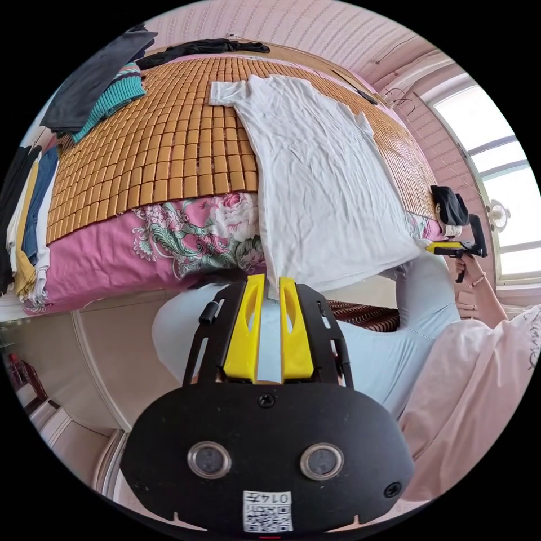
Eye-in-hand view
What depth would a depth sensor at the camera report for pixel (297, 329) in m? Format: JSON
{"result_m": 0.080}
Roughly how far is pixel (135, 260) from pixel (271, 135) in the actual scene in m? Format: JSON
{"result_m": 0.333}
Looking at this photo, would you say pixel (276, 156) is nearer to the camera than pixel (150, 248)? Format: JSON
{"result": false}
